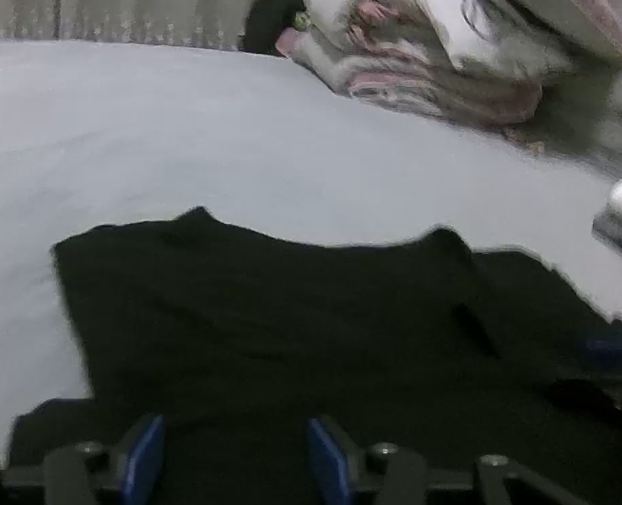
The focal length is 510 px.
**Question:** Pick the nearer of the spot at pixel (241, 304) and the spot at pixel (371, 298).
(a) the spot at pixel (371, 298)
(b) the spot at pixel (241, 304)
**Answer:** b

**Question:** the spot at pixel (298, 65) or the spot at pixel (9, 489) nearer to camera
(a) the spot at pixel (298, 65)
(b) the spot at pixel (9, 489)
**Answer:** b

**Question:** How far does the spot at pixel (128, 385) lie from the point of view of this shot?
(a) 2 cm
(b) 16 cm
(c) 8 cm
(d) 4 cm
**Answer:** b

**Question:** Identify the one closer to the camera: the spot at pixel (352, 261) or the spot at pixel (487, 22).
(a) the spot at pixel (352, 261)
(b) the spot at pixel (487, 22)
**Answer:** a

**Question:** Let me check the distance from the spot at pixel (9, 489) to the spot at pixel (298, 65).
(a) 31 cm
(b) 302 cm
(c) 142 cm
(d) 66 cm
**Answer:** c

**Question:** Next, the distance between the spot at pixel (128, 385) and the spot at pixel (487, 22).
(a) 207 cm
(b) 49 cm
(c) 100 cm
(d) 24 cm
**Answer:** c

